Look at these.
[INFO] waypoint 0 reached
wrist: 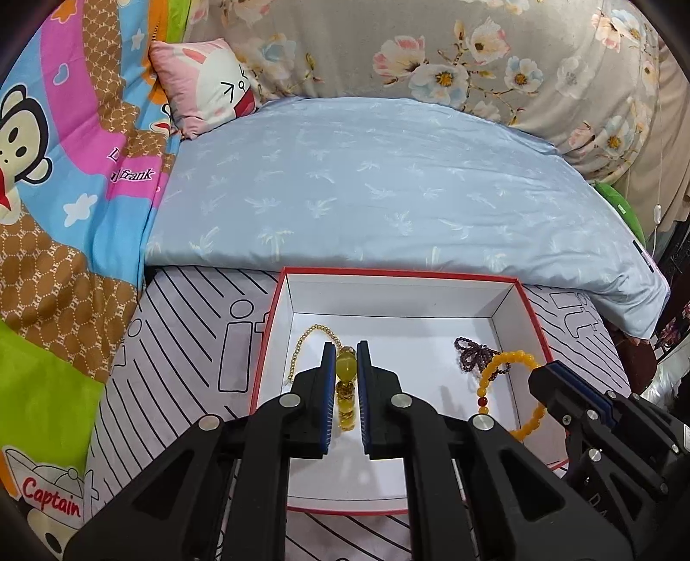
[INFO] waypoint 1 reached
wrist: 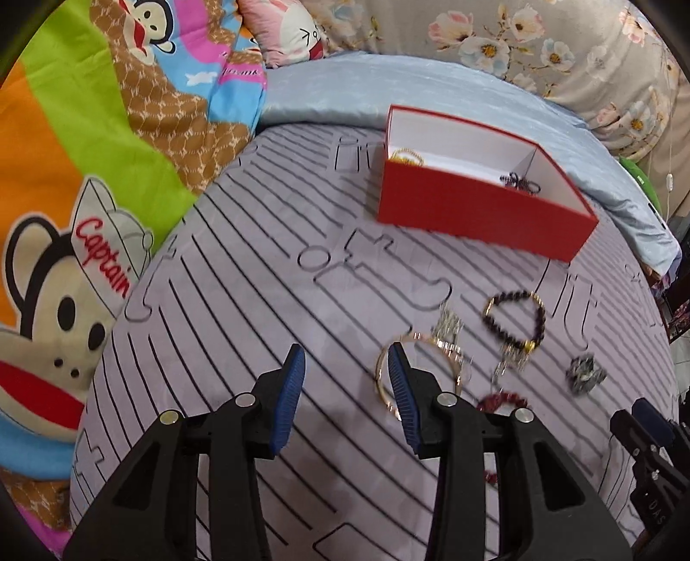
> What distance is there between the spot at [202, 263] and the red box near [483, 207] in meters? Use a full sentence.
The 3D distance between the spot at [202, 263] and the red box near [483, 207] comes to 0.241 metres.
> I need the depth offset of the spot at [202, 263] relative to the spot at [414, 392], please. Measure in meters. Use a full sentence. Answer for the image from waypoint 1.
Measured from the camera, the spot at [202, 263] sits behind the spot at [414, 392] by 0.118 metres.
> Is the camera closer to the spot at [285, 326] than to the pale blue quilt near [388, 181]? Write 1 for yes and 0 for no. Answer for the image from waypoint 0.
1
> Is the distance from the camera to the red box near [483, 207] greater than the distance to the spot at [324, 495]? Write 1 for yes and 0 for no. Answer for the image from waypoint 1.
1
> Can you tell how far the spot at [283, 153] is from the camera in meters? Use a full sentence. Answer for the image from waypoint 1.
The spot at [283, 153] has a depth from the camera of 0.317 metres.
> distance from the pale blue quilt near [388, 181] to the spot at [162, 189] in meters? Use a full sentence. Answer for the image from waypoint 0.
The direct distance between the pale blue quilt near [388, 181] and the spot at [162, 189] works out to 0.383 metres.
